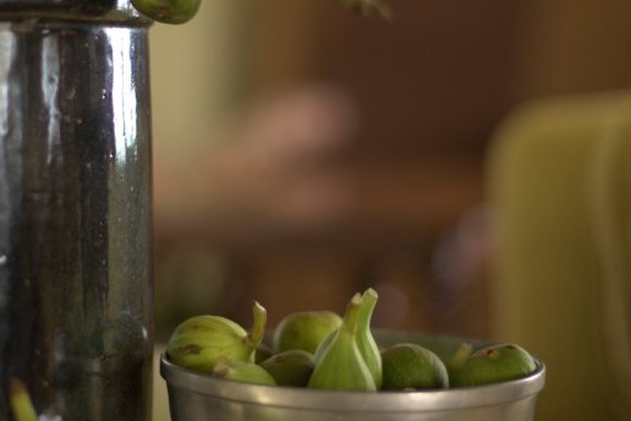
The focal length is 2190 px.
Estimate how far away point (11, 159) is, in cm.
95.3
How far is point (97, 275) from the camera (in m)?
0.982
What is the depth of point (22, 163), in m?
0.956
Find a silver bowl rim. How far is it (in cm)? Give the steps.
Location: (351, 397)
Opposite edges: (168, 386), (535, 393)
Span in pixels = √((535 − 168)² + (393 − 386)²) = 367 px
Actual span ≈ 15.7 cm
Depth = focal length × actual span ÷ span in pixels = 2190 × 15.7 ÷ 367 = 93.7 cm
